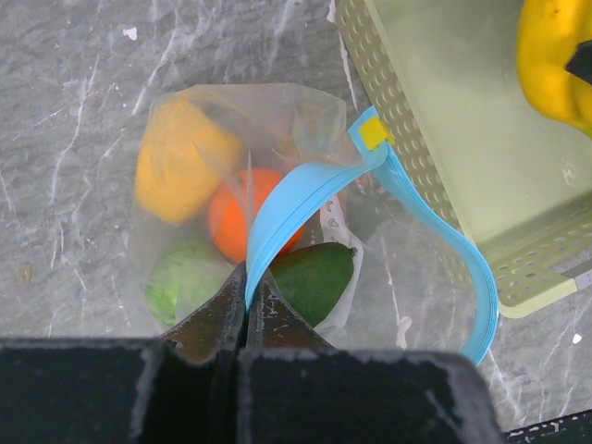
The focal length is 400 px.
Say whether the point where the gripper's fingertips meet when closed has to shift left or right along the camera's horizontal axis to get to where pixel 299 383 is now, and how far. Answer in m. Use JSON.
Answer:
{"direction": "right", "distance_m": 0.016}

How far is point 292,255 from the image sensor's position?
0.931 feet

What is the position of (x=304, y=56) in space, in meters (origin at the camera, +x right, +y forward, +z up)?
(0.007, 0.357, 0.147)

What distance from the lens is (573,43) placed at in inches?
7.94

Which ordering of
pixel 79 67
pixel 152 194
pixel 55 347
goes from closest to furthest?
pixel 55 347 → pixel 152 194 → pixel 79 67

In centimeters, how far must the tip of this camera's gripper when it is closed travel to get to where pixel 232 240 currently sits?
14.2

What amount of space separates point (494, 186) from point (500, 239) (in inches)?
1.98

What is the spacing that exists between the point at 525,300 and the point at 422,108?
18.4cm

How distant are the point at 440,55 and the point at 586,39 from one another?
0.632 ft

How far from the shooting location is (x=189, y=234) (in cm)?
30.2

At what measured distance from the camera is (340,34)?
1.179 ft

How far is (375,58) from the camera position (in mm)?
311

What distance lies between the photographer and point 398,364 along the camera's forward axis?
0.110 feet

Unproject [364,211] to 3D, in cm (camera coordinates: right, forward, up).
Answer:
(6.2, 36.9, 1.0)

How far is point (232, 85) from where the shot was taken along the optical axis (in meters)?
0.346

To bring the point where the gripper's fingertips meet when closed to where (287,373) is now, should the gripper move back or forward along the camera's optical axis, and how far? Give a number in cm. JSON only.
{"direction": "back", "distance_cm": 11.6}

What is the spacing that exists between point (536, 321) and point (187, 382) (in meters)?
0.437

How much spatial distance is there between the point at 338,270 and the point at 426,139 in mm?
113

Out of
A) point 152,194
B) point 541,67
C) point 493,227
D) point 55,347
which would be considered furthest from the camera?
point 493,227

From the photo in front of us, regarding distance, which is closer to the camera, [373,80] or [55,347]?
[55,347]

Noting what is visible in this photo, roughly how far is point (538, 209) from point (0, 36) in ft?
1.663

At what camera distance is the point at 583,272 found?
1.025 ft

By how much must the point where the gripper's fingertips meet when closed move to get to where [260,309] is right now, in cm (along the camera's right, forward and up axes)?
(0.7, -5.1, -0.3)

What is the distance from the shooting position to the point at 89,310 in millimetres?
335

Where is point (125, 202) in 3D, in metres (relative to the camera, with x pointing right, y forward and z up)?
(-0.148, 0.337, 0.017)

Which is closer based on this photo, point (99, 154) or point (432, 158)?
point (432, 158)
